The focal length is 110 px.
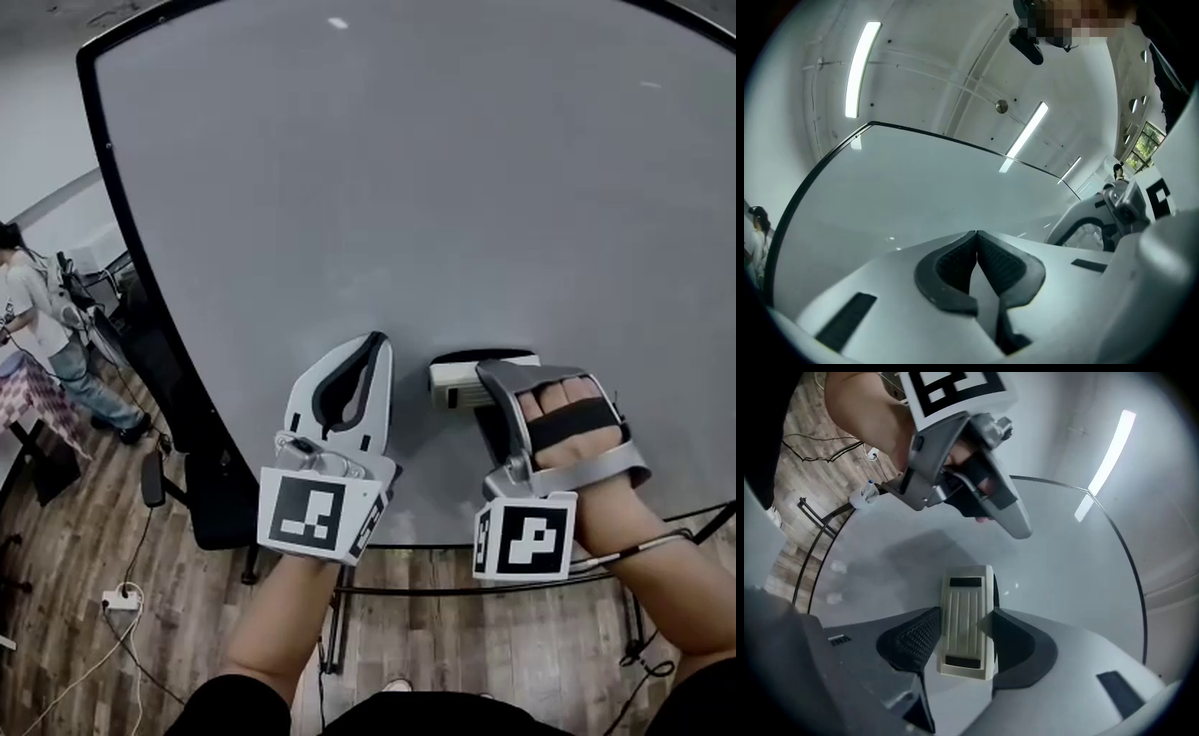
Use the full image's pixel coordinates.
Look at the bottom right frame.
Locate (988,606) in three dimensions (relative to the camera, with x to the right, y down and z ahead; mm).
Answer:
(16, 48, 94)

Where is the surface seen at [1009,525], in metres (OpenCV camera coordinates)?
(0.037, -0.029, 0.103)

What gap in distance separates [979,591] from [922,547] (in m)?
0.120

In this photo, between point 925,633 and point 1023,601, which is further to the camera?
point 1023,601

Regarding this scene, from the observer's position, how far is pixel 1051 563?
135 mm

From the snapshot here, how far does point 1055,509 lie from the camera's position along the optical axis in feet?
0.634

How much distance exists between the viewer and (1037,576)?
0.130 metres

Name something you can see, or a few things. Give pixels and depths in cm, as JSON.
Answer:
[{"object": "ribbed eraser", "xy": [968, 621], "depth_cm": 8.9}]

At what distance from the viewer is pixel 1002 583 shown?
0.131 meters

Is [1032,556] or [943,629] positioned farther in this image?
[1032,556]

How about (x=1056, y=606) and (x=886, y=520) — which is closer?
(x=1056, y=606)

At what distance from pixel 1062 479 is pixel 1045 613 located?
11.322ft

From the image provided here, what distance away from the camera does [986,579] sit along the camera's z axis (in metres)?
0.102

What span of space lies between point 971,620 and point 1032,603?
77 mm

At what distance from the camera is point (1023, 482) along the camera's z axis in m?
0.252

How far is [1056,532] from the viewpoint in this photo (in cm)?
16.2

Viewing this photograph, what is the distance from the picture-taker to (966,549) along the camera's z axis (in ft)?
0.524
